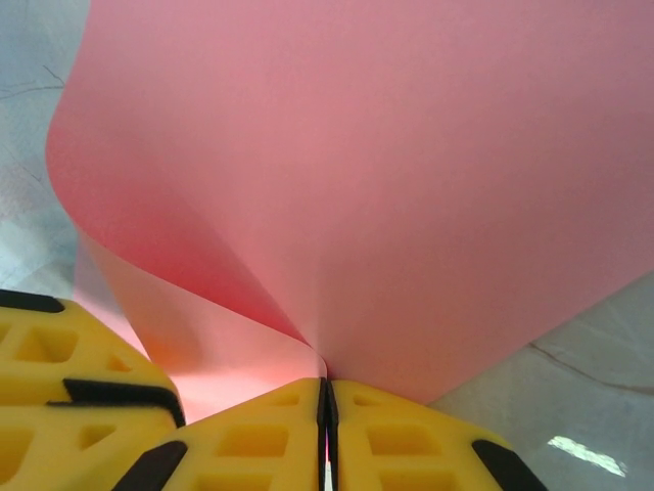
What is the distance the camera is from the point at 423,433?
6.7 centimetres

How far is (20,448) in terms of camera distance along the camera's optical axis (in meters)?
0.067

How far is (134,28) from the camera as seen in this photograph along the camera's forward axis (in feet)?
0.242

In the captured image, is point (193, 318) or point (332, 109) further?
point (193, 318)

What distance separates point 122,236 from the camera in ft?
0.351

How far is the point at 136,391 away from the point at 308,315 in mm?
38

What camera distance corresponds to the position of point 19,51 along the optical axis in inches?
3.71

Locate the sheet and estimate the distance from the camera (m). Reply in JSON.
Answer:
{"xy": [367, 173], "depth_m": 0.063}

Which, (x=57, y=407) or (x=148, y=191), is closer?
(x=57, y=407)

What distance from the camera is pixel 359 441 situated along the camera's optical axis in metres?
0.064

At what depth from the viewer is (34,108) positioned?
0.334 ft

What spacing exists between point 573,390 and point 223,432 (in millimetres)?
57

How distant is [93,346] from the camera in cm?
8.8

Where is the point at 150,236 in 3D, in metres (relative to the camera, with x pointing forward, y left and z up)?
(0.100, 0.043, 0.003)

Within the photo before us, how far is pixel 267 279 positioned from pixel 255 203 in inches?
0.69

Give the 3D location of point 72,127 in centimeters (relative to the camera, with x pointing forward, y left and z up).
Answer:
(9.7, 6.1, 2.9)

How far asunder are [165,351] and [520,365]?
0.095m
